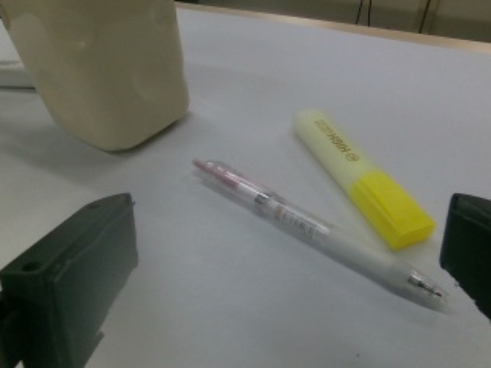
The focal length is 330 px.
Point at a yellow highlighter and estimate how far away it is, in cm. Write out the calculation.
Position in the image: (361, 177)
Opposite edges: (345, 192), (375, 164)
Apparent size = √((375 - 345)² + (192 - 164)²) = 41 px
Actual size ≈ 2.3 cm
Distance from the camera = focal length × actual size / apparent size = 330 × 2.3 / 41 = 18.5 cm
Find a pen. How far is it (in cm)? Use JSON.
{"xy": [316, 230], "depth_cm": 16.1}
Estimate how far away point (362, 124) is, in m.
0.243
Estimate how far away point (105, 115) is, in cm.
19.9
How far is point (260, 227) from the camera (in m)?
0.173
